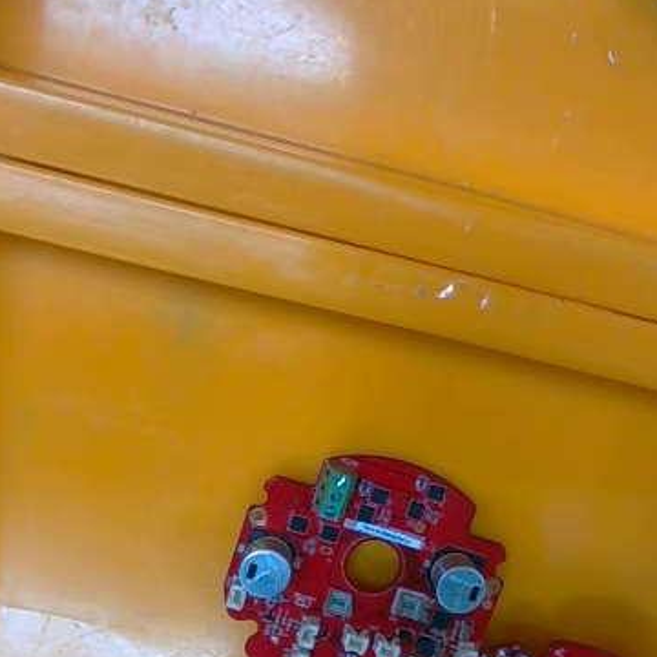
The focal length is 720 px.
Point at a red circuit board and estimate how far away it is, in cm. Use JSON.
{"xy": [422, 521], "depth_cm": 24.4}
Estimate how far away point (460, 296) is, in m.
0.16
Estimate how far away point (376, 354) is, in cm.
23.1
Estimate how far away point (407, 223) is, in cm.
15.8
